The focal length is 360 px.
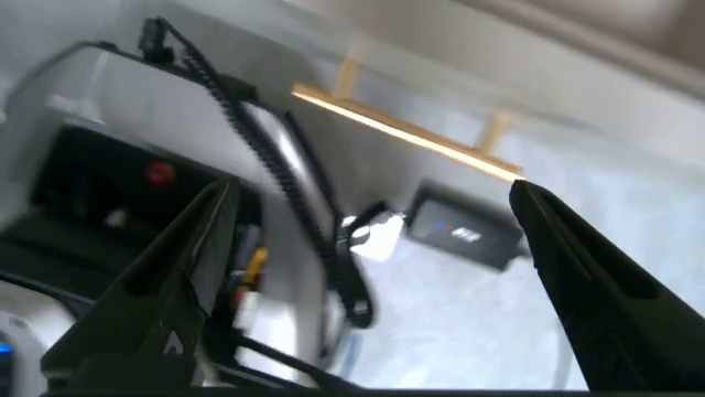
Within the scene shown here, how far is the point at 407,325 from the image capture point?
80.1 cm

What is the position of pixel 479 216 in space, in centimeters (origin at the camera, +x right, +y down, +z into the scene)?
(24.0, 3.4, 66.1)

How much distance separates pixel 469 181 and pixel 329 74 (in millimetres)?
325

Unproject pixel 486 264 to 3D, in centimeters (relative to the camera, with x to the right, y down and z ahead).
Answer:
(26.0, 12.6, 68.2)

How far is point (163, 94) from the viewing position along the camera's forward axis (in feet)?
1.50

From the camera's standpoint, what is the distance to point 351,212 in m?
0.74

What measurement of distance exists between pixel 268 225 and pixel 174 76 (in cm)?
22.2

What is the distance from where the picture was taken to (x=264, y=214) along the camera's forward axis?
47.5 centimetres

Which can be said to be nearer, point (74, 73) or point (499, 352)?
point (74, 73)

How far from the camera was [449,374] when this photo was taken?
0.83m

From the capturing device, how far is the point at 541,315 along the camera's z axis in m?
0.74

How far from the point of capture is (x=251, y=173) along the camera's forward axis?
0.47 meters

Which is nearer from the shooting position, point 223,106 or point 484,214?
point 223,106

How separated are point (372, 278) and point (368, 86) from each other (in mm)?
391

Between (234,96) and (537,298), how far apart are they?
27.14 inches

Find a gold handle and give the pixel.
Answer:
(408,130)

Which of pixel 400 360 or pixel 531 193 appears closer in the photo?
pixel 531 193

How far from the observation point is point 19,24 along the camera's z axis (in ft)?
2.34
